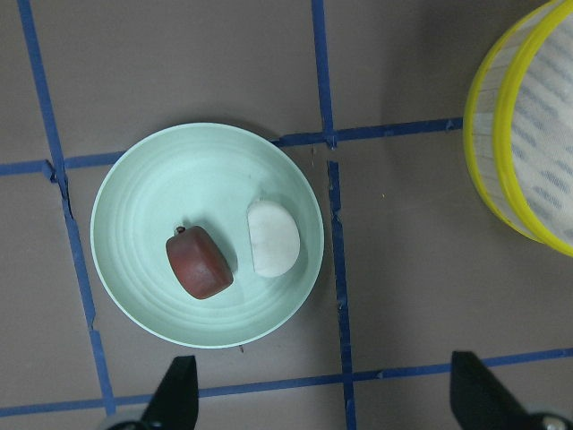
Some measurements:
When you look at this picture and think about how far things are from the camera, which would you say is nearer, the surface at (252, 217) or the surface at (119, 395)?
the surface at (252, 217)
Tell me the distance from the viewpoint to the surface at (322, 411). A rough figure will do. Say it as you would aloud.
forty-two centimetres
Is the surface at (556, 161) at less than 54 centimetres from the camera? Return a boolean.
true
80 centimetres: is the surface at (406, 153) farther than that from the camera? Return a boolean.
false
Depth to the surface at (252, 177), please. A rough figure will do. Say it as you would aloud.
thirty-six centimetres
